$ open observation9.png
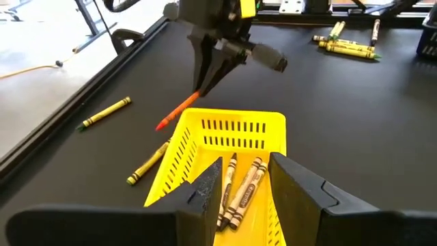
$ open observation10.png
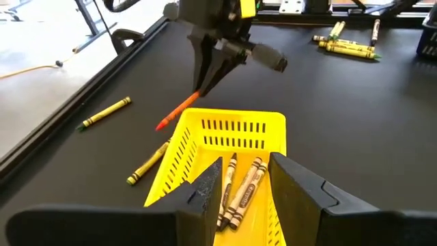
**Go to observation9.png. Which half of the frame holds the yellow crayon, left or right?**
left

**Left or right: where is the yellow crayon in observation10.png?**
left

